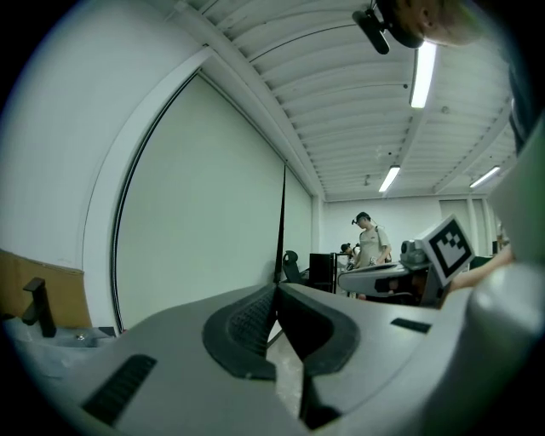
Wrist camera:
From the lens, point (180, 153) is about 69 centimetres away.
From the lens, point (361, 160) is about 222 centimetres away.
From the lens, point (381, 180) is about 277 centimetres away.
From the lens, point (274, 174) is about 181 centimetres away.
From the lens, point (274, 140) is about 170 centimetres away.
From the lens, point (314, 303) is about 7 centimetres away.
